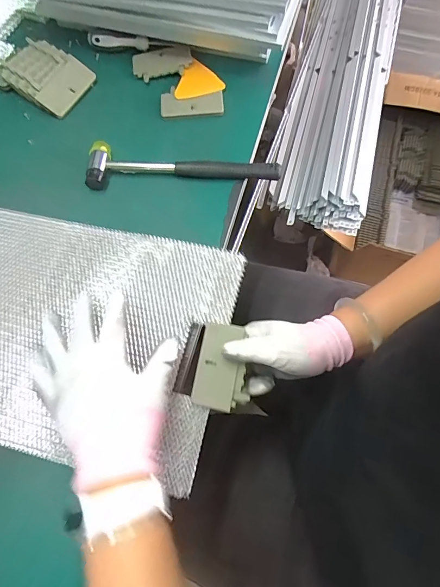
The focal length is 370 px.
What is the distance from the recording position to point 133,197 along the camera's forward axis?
1.613 feet

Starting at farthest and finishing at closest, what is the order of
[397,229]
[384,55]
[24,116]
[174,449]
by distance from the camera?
[397,229] → [384,55] → [24,116] → [174,449]

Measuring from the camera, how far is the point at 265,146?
105.8 cm

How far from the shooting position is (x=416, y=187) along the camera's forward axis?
1007 millimetres

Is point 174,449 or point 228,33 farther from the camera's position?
point 228,33

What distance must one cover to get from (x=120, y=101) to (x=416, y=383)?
0.52 metres

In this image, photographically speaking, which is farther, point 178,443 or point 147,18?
point 147,18

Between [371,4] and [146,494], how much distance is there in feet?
3.21

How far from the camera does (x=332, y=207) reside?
25.32 inches

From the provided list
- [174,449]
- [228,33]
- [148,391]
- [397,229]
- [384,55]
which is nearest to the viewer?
[148,391]

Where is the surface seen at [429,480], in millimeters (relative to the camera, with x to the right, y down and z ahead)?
(130, 116, 230)

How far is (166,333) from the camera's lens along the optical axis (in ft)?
1.29

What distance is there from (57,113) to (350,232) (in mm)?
502

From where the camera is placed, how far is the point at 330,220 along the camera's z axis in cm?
65.5

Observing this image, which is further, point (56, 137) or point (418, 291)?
point (56, 137)

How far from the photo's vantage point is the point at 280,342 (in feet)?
1.22

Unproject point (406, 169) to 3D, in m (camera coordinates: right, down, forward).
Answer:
(0.509, -0.338, 1.012)

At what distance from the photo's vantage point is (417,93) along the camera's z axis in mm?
991

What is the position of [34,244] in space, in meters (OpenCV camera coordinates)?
(-0.220, -0.058, 0.441)

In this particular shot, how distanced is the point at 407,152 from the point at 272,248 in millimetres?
462

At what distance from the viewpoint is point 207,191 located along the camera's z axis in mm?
483

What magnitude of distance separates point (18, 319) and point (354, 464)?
0.36m

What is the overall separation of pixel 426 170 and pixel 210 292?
2.908 ft
